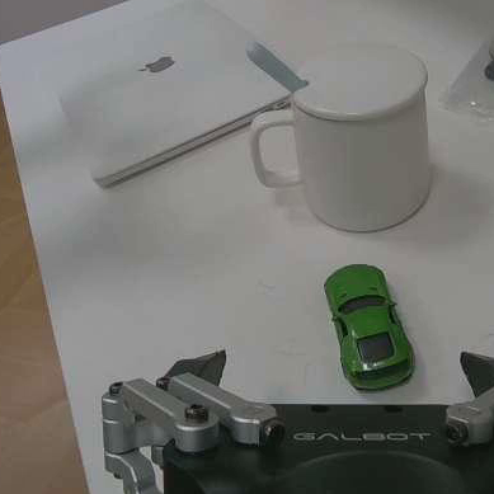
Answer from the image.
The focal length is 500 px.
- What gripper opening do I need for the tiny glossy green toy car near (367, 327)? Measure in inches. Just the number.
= 1.4
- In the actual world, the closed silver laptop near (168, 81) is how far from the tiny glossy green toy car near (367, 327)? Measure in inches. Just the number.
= 14.5
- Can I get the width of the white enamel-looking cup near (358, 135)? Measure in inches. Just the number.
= 4.5
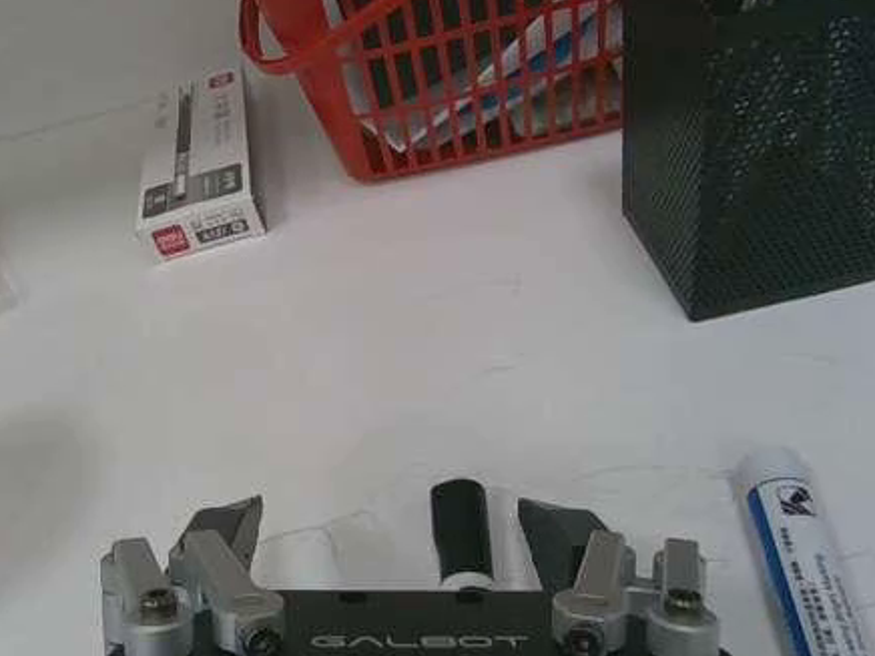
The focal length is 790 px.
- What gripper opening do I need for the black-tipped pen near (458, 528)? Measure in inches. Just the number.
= 0.6
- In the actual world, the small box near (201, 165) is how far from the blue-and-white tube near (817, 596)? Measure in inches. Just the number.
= 12.3
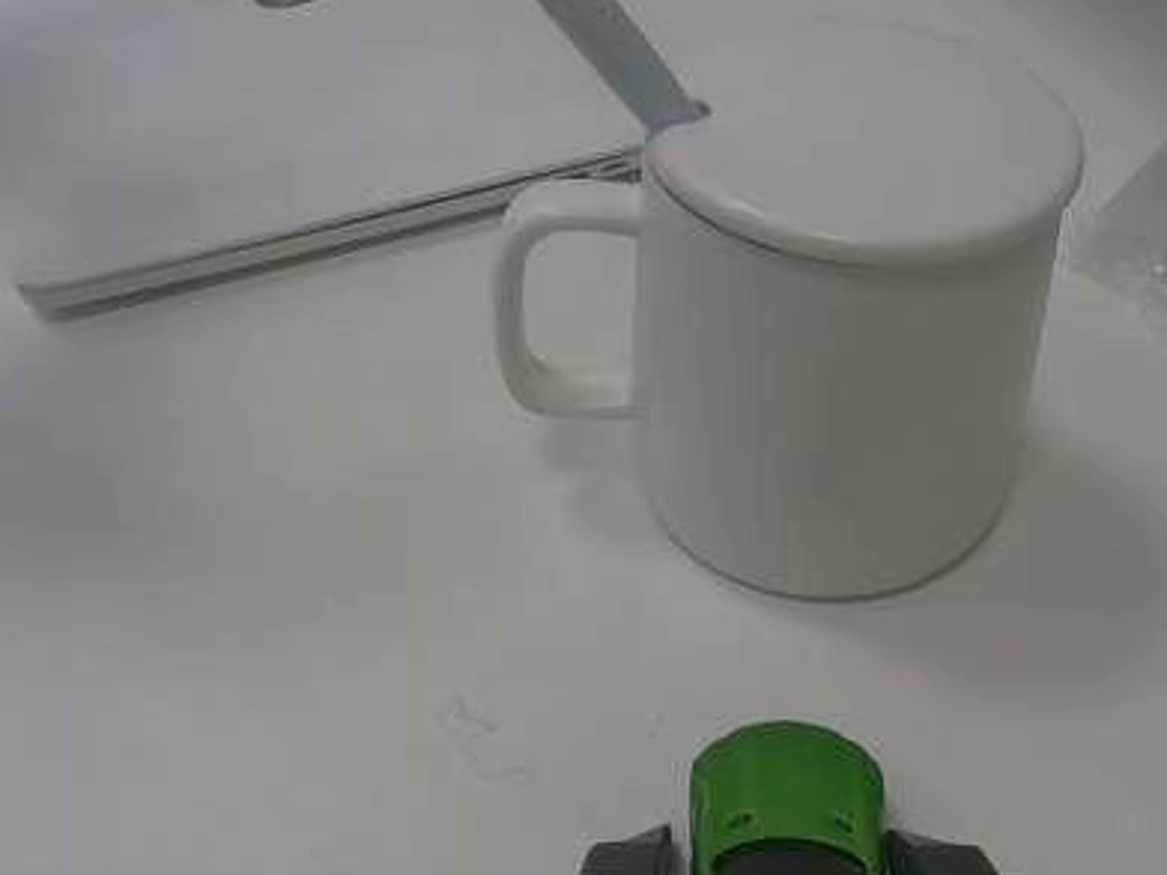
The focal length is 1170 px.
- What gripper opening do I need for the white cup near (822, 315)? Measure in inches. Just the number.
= 4.4
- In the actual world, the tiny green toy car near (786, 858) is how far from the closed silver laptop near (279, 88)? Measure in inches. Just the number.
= 13.0
